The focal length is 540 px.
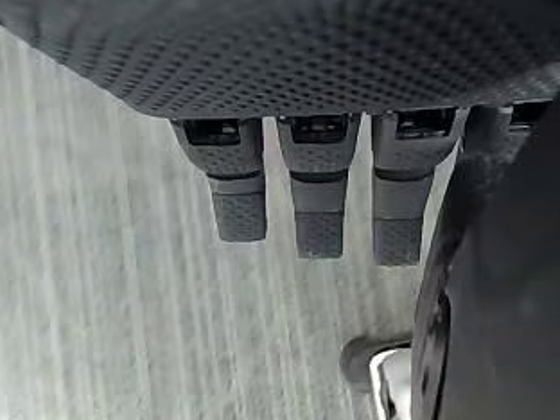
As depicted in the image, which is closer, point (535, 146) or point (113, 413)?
point (535, 146)

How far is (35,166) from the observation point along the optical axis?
581 millimetres

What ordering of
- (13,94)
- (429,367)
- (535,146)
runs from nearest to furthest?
(535,146), (429,367), (13,94)

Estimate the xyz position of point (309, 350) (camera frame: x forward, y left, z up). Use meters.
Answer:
(0.586, -0.032, -0.146)

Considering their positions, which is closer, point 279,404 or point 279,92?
point 279,92

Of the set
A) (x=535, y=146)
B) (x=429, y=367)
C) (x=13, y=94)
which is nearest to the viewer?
(x=535, y=146)

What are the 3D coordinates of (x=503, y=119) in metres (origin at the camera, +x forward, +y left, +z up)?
(0.110, -0.046, 0.019)

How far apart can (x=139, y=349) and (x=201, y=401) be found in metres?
0.085

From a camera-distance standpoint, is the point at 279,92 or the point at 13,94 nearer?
the point at 279,92

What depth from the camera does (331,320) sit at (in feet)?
1.915

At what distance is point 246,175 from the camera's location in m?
0.153

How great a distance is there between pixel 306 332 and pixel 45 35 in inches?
21.19

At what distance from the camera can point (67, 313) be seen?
0.588 metres

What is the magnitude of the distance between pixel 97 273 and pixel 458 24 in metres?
0.565

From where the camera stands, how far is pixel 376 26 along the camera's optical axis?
0.232 feet

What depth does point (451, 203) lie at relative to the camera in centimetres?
12.4

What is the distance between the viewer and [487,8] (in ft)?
0.218

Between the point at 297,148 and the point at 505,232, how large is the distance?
0.071 meters

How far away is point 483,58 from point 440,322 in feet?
0.186

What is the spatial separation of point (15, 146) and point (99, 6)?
0.579m

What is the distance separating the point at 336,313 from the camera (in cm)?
58.3

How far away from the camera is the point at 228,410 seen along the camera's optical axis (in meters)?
0.590

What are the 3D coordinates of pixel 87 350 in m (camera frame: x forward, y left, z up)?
(0.589, 0.201, -0.145)
